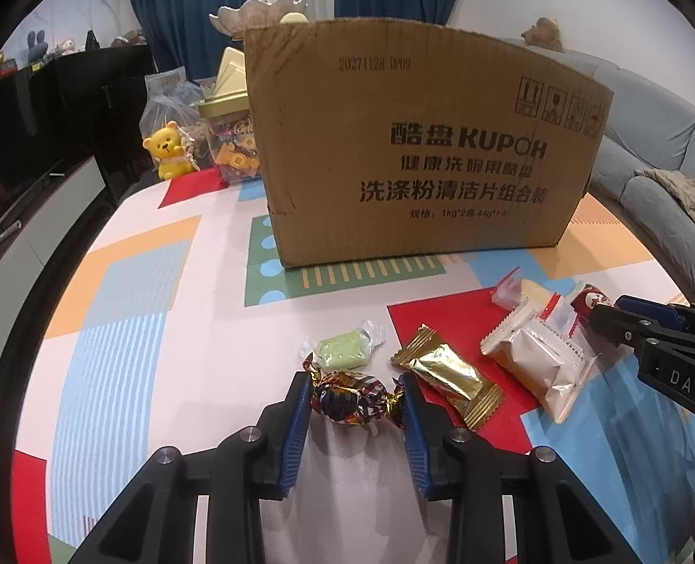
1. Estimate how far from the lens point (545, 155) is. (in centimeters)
14.3 cm
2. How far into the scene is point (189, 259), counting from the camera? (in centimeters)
21.4 cm
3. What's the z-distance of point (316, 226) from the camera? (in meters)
0.170 m
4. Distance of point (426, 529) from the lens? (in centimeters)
8.4 cm
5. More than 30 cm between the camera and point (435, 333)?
No
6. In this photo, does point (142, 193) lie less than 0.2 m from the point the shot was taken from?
No
